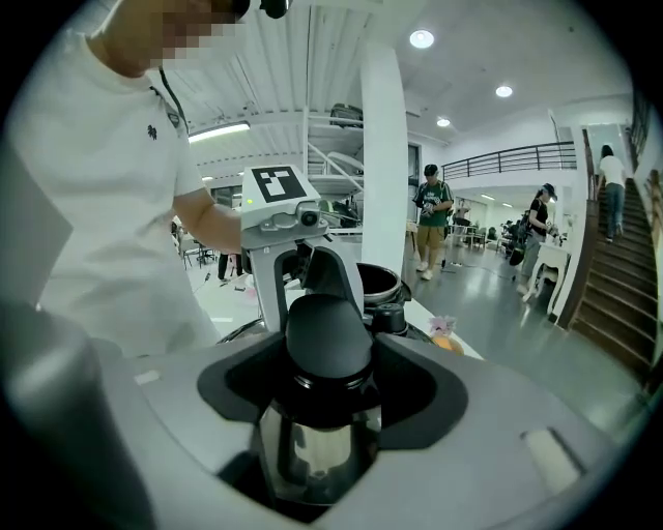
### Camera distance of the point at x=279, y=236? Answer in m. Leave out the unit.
0.163

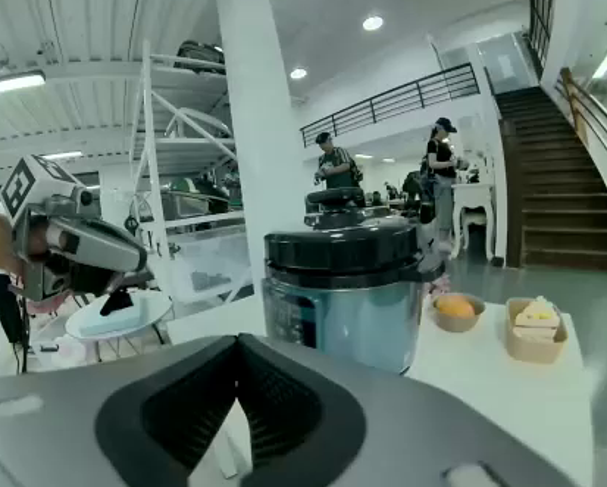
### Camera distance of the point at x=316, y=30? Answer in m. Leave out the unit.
4.361

